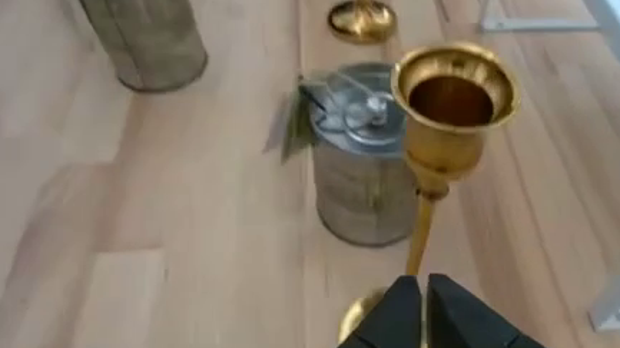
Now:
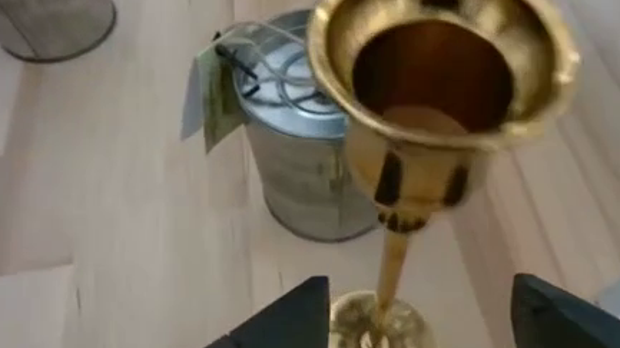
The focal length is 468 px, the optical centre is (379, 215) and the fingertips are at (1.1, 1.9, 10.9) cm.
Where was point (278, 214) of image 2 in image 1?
[328, 222]
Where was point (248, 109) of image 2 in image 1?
[318, 132]
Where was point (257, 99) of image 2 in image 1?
[323, 127]
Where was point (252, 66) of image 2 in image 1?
[323, 102]
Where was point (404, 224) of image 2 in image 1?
[430, 192]
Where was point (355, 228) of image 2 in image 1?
[390, 236]
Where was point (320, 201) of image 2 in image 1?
[364, 208]
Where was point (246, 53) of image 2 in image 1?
[321, 92]
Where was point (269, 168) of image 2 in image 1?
[328, 180]
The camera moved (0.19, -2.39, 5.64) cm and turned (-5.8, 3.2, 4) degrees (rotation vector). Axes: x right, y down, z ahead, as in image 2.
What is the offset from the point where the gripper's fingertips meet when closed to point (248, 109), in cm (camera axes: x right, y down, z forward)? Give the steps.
Match in image 1: (318, 132)
Lens distortion: small
Without the rotation = (318, 132) rotated by (5.8, -3.2, -4) degrees = (282, 87)
Shift in x = 282 − 248 = 34 px
Pixels from centre = 282 − 379 = -97 px
Depth = (focal length × move right − pixels from centre × move ahead) ÷ shift = (468 × 0.19 − (-97) × 5.64) ÷ 34 = (88.92 − (-547.08)) ÷ 34 = 636 ÷ 34 = 18.7 cm
Right of the camera = (x − centre x) × depth ÷ focal length = (248 − 379) × 18.7 ÷ 468 = -5.2 cm
Down from the camera = (y − centre y) × depth ÷ focal length = (109 − 215) × 18.7 ÷ 468 = -4.2 cm
From the fingertips = (right, down, depth) − fingertips = (-5.2, -4.2, 18.7) − (1.1, 1.9, 10.9) = (-6.3, -6.1, 7.8) cm
Between the fingers? no
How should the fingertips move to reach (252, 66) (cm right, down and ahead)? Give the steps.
Match in image 1: (323, 102)
Lens distortion: small
Without the rotation = (323, 102) rotated by (5.8, -3.2, -4) degrees = (284, 55)
Shift in x = 284 − 252 = 32 px
Pixels from centre = 284 − 379 = -95 px
Depth = (focal length × move right − pixels from centre × move ahead) ÷ shift = (468 × 0.19 − (-95) × 5.64) ÷ 32 = (88.92 − (-535.8)) ÷ 32 = 624.72 ÷ 32 = 19.5 cm
Right of the camera = (x − centre x) × depth ÷ focal length = (252 − 379) × 19.5 ÷ 468 = -5.3 cm
Down from the camera = (y − centre y) × depth ÷ focal length = (66 − 215) × 19.5 ÷ 468 = -6.2 cm
From the fingertips = (right, down, depth) − fingertips = (-5.3, -6.2, 19.5) − (1.1, 1.9, 10.9) = (-6.4, -8.1, 8.6) cm
Between the fingers? no
